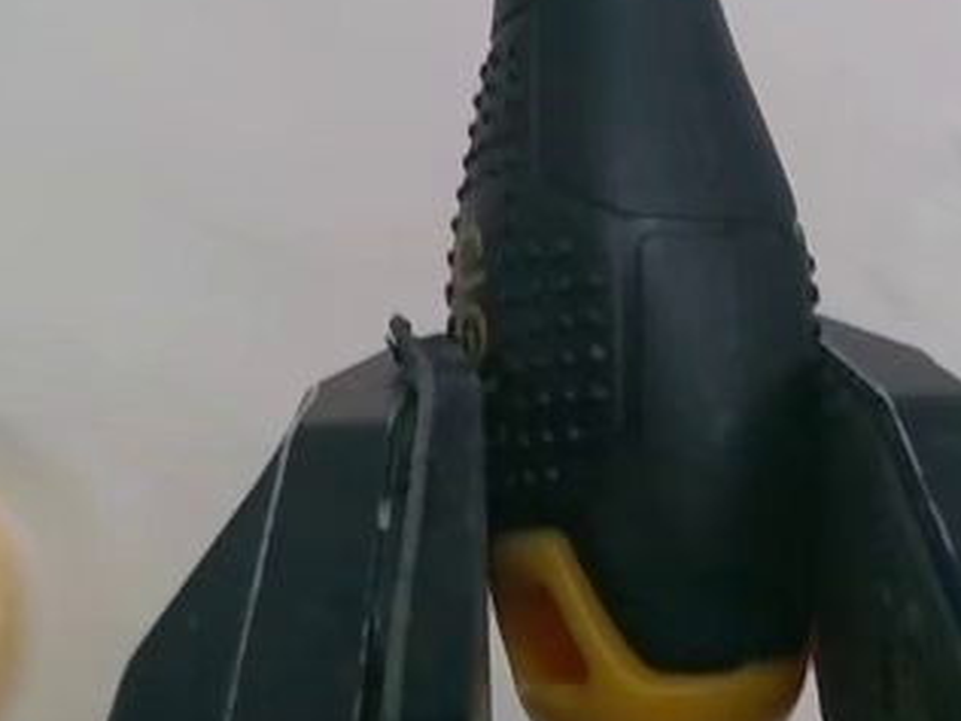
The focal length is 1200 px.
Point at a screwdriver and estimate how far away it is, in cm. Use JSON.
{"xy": [634, 293], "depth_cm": 8.0}
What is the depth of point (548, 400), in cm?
8.1
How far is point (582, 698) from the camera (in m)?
0.08
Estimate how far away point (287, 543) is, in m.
0.07
